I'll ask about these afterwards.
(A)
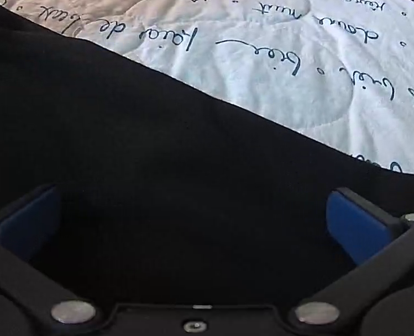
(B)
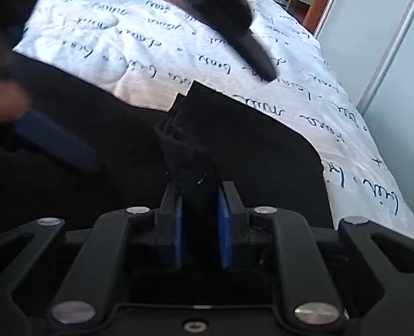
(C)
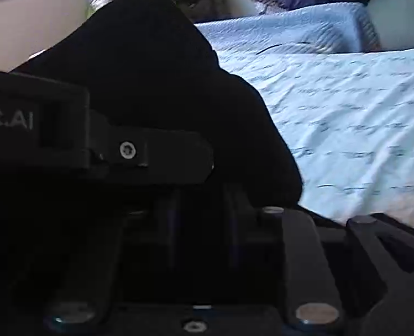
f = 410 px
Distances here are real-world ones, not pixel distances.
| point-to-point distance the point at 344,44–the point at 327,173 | 83.3 cm |
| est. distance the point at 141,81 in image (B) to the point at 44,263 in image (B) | 23.6 cm |
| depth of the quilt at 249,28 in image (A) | 24.3 cm |
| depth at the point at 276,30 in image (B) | 54.0 cm |
